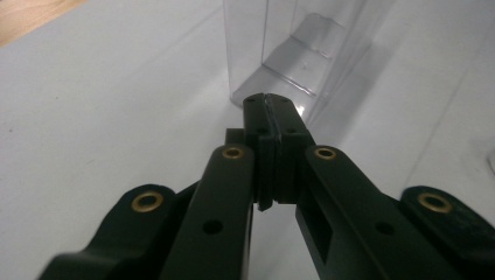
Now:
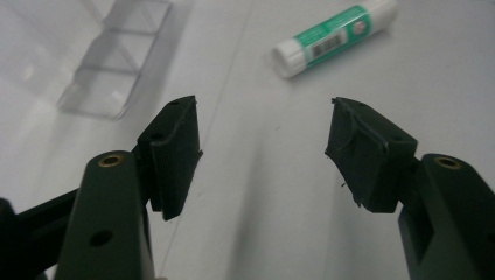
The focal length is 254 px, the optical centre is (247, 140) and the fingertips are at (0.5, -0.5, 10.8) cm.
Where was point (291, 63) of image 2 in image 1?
out of view
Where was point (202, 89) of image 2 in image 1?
[395, 147]
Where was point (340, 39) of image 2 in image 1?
out of view
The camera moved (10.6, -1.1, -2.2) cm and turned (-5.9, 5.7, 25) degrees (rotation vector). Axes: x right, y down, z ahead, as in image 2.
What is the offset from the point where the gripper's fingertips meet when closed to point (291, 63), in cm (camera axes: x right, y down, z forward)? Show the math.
Same point in image 1: out of view, so can't triangulate
Depth ≈ 17.7 cm
Right of the camera = (x − centre x) × depth ÷ focal length = (291 − 247) × 17.7 ÷ 254 = 3.1 cm
Down from the camera = (y − centre y) × depth ÷ focal length = (63 − 140) × 17.7 ÷ 254 = -5.4 cm
From the fingertips = (right, down, depth) − fingertips = (3.1, -5.4, 17.7) − (0.5, -0.5, 10.8) = (2.6, -4.9, 6.9) cm
If I closed now, would that point be between the fingertips? no
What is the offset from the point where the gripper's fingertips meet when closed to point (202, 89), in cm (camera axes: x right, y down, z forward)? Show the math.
Same point in image 1: (395, 147)
Lens distortion: small
Corrected for the turn = (395, 147) rotated by (5.9, -5.7, -25) degrees = (350, 66)
Shift in x = 350 − 202 = 148 px
Pixels from centre = 350 − 247 = 103 px
Depth = (focal length × move right − pixels from centre × move ahead) ÷ shift = (254 × 10.6 − 103 × (-2.2)) ÷ 148 = (2692.4 − (-226.6)) ÷ 148 = 2919 ÷ 148 = 19.7 cm
Right of the camera = (x − centre x) × depth ÷ focal length = (202 − 247) × 19.7 ÷ 254 = -3.5 cm
Down from the camera = (y − centre y) × depth ÷ focal length = (89 − 140) × 19.7 ÷ 254 = -4.0 cm
From the fingertips = (right, down, depth) − fingertips = (-3.5, -4.0, 19.7) − (0.5, -0.5, 10.8) = (-4.0, -3.5, 8.9) cm
If I closed now, would that point be between the fingertips? no
